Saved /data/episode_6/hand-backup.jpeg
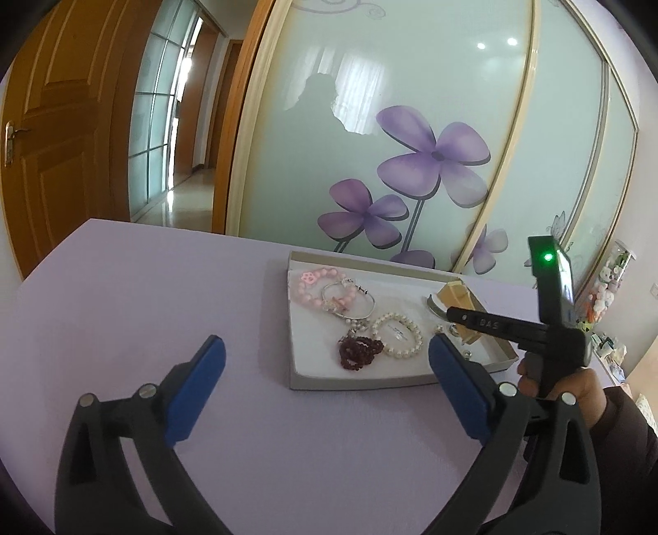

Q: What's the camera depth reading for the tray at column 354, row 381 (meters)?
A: 0.194 m
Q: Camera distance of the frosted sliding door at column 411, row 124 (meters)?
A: 0.602 m
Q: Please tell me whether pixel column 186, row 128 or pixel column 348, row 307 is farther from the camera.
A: pixel column 186, row 128
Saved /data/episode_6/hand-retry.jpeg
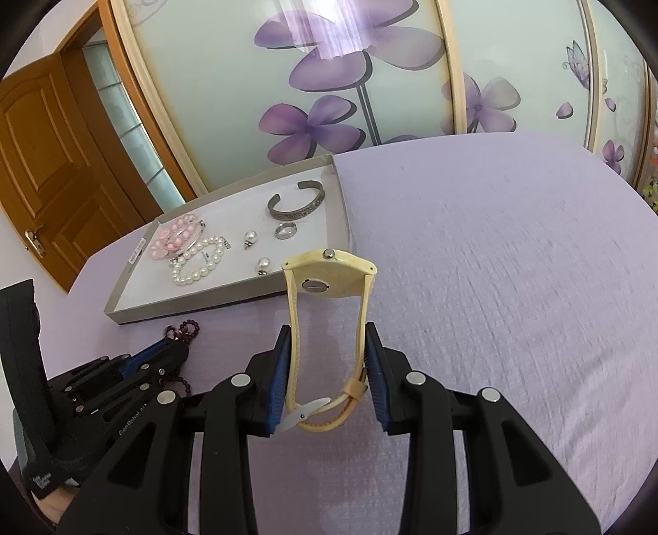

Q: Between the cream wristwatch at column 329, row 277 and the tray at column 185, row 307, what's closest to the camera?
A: the cream wristwatch
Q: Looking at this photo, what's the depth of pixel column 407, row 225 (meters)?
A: 0.218 m
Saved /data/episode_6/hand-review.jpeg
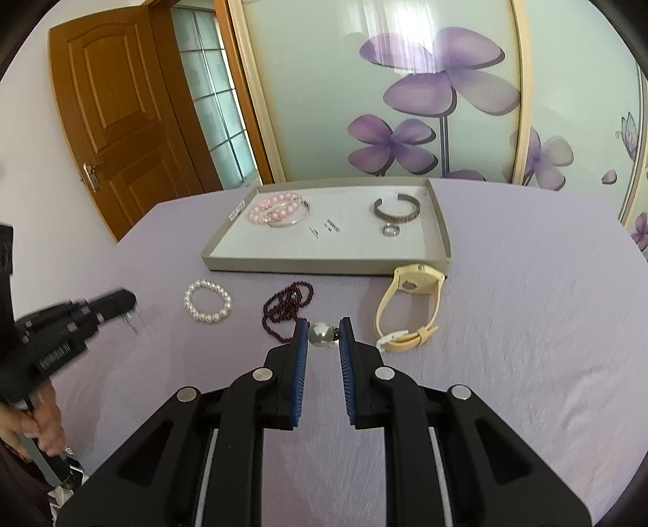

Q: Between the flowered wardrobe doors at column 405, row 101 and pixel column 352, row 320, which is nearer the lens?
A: pixel column 352, row 320
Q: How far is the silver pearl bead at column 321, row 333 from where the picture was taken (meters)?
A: 0.122 m
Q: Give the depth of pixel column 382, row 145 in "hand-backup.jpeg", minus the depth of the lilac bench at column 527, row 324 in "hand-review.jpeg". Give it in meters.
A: 0.456 m
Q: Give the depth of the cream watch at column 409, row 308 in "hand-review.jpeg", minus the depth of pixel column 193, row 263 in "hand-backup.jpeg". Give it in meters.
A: -0.074 m
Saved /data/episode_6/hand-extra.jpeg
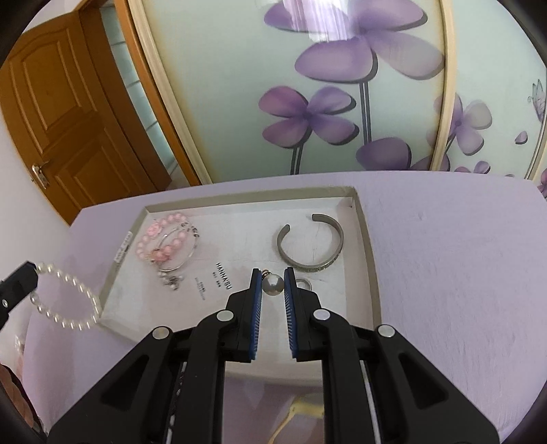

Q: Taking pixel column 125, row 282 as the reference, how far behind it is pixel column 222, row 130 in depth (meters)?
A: 0.373 m
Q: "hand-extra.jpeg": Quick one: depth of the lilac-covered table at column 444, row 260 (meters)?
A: 0.162 m
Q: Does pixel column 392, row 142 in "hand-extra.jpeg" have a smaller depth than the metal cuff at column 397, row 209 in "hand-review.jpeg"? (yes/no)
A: no
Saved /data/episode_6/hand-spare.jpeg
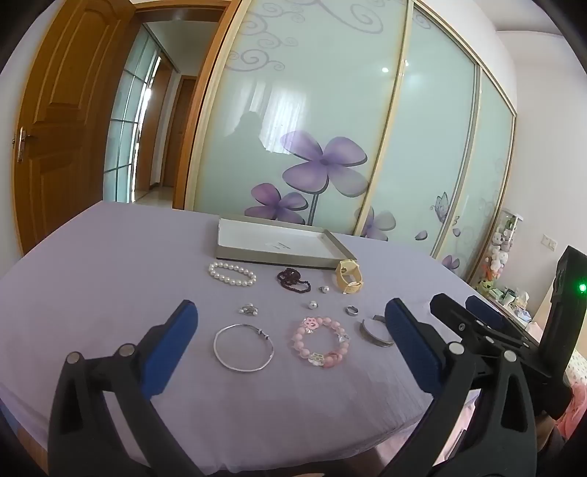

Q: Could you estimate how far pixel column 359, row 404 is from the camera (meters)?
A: 0.186 m
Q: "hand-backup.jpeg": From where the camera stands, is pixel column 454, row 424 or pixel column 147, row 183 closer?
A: pixel column 454, row 424
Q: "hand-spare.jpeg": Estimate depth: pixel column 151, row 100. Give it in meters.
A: 2.495 m
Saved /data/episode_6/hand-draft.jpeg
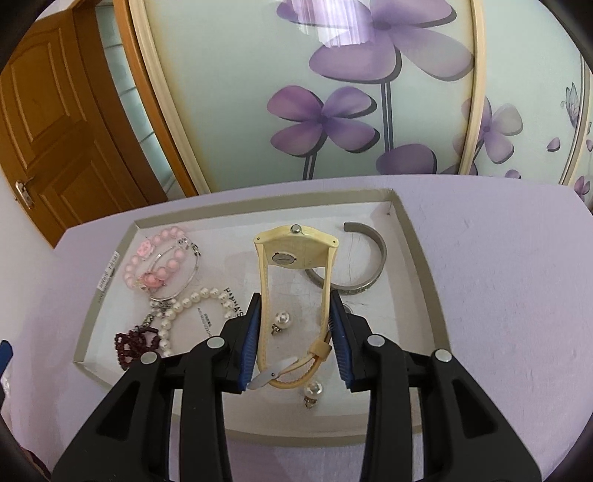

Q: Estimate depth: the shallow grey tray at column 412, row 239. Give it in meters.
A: 0.159 m
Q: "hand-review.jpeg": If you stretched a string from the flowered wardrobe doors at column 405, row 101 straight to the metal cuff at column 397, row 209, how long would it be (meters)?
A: 0.464 m
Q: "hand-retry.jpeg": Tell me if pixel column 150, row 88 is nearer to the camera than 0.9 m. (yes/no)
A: yes
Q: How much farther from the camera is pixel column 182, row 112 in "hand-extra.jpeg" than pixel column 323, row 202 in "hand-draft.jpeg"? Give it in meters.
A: 0.334 m
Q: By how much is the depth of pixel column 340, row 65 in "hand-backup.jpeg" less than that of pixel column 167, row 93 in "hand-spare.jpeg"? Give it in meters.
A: 2.238 m
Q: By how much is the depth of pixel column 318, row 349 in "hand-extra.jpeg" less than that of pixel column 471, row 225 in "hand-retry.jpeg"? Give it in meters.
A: 0.134 m
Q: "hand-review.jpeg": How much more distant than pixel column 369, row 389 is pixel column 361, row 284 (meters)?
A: 0.181 m
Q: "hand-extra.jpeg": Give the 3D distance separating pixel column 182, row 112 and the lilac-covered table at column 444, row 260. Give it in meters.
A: 0.707 m
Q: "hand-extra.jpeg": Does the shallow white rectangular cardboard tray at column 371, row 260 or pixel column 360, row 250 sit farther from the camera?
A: pixel column 360, row 250
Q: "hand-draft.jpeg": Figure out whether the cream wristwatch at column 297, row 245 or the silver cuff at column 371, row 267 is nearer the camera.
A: the cream wristwatch
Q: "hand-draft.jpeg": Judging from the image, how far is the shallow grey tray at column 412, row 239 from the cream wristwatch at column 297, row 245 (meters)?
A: 0.095 m
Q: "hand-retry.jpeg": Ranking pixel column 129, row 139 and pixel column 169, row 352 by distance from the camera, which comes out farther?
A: pixel column 129, row 139
